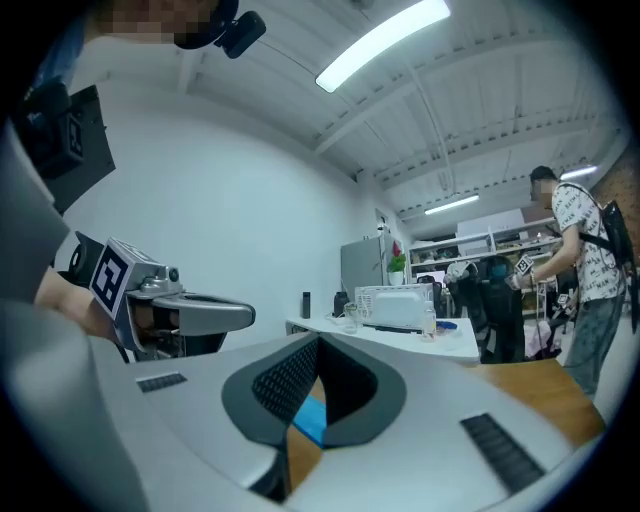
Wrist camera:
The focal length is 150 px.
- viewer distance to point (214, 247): 34.5 in
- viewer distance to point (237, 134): 41.2 in
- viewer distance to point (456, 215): 109.6 in
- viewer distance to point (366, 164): 82.9 in
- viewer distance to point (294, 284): 49.1 in
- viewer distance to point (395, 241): 57.8 in
